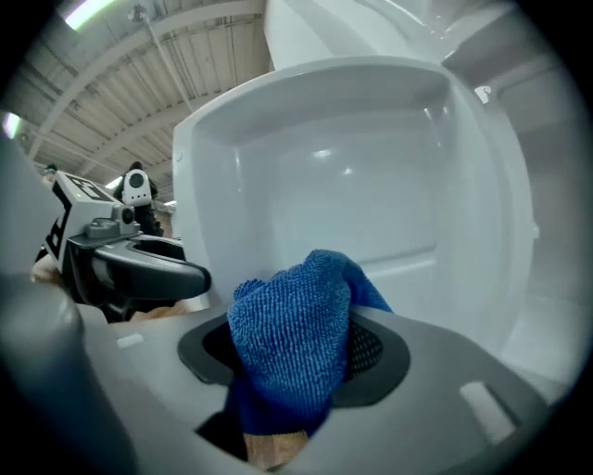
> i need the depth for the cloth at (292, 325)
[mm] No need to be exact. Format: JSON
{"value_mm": 67}
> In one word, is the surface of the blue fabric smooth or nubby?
Nubby
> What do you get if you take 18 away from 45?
Twenty-seven
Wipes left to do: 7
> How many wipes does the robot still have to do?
The robot still has 7 wipes to do.
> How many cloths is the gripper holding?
Just one
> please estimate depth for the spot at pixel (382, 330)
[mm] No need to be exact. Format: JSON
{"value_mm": 60}
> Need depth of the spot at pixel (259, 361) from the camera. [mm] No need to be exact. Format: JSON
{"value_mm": 61}
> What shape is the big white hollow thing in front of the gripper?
It is roughly a square with rounded corners.
